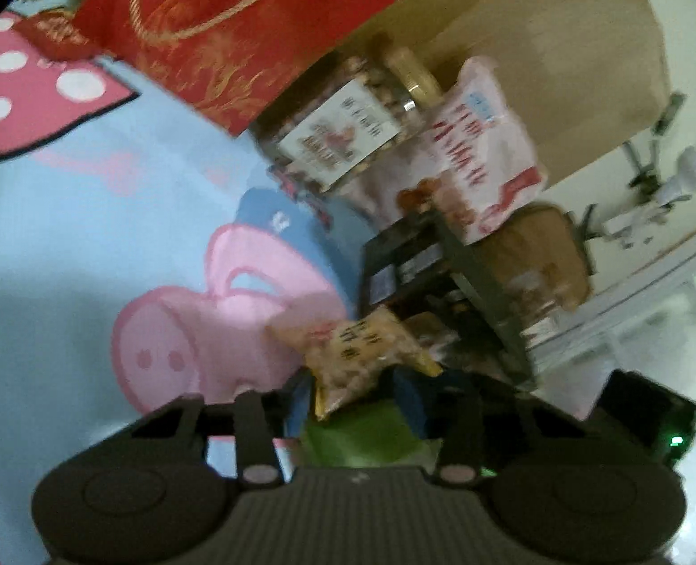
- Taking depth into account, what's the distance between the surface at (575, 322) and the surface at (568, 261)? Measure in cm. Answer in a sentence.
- The straight-line distance between the surface at (575, 322) and the surface at (568, 261) is 23.6cm.
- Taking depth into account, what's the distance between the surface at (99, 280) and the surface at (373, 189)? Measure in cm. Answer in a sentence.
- The straight-line distance between the surface at (99, 280) and the surface at (373, 189) is 30.2cm.
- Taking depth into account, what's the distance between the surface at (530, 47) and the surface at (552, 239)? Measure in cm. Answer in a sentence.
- The straight-line distance between the surface at (530, 47) and the surface at (552, 239) is 32.9cm.
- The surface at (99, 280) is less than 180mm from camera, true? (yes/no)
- yes
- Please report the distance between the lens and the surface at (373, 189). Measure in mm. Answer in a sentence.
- In camera coordinates, the surface at (373, 189) has a depth of 362mm.
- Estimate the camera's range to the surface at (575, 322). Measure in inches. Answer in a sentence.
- From the viewpoint of this photo, the surface at (575, 322) is 26.3in away.
